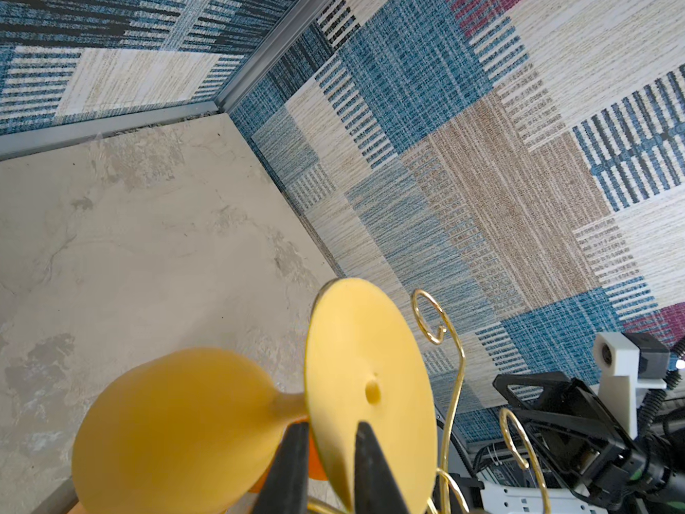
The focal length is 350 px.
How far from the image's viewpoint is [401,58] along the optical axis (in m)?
0.604

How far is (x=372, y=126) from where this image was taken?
2.201 feet

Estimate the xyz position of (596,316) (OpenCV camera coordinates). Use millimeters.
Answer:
(492, 106, 699)

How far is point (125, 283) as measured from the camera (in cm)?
40.7

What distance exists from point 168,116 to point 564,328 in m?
0.853

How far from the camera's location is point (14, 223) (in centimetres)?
34.1

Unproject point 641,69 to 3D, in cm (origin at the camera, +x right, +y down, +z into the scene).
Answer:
(43.5, -25.7, 51.4)

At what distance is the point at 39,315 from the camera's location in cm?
33.1

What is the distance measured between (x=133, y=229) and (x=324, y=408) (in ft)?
1.451

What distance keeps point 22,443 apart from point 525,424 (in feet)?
1.498

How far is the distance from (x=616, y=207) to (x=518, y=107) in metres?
0.233

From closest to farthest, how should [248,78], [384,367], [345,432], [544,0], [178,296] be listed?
[345,432], [384,367], [178,296], [544,0], [248,78]

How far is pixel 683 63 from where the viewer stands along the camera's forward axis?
0.498 meters

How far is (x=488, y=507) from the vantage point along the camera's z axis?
1.810ft

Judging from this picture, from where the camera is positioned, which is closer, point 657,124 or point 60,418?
point 60,418

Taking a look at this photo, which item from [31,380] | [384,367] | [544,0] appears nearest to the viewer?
[384,367]

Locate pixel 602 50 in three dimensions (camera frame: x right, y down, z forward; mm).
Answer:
(384, -286, 518)

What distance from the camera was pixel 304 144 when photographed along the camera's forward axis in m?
0.731

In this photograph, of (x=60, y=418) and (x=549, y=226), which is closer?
(x=60, y=418)

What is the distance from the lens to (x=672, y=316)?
658 millimetres

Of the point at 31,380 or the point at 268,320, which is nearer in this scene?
the point at 31,380

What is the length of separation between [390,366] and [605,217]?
65.8cm

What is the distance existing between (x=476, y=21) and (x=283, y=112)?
0.385 metres
